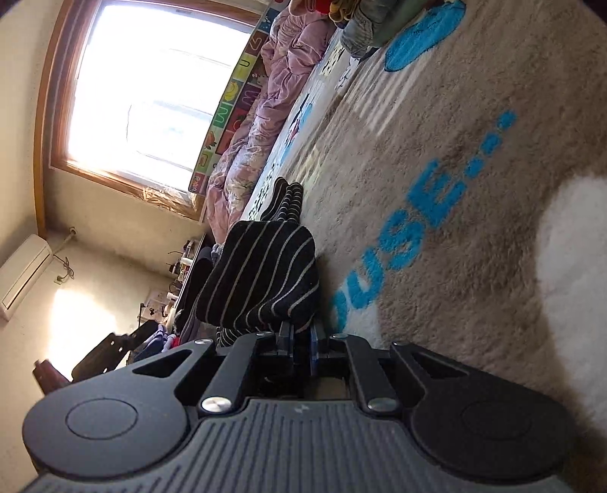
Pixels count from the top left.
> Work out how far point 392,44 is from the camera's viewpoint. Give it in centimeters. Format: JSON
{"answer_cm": 22.4}
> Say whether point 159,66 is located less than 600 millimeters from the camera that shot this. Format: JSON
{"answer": false}
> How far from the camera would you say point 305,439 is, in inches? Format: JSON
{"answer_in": 1.8}
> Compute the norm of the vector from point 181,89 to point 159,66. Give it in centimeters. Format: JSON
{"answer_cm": 25.7}
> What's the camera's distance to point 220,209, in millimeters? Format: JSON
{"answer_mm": 1708}
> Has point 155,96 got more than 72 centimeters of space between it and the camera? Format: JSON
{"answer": true}
